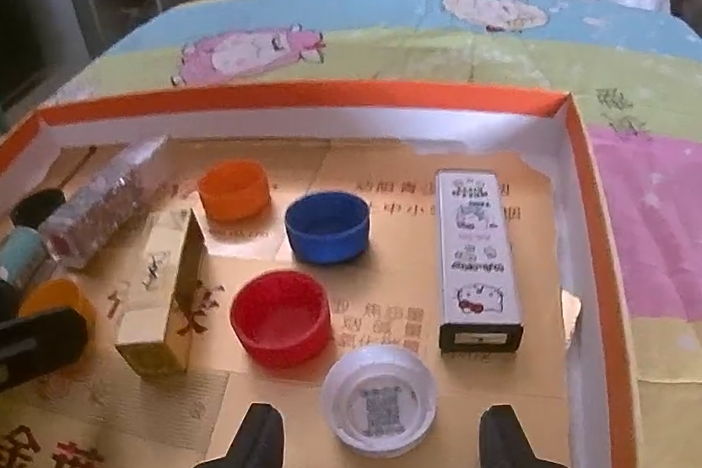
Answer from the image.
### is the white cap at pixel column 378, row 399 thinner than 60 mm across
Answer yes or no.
Yes

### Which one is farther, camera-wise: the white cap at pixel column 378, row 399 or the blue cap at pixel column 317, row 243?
The blue cap

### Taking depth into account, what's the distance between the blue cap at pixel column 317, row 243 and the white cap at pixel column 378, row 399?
Approximately 2.4 in

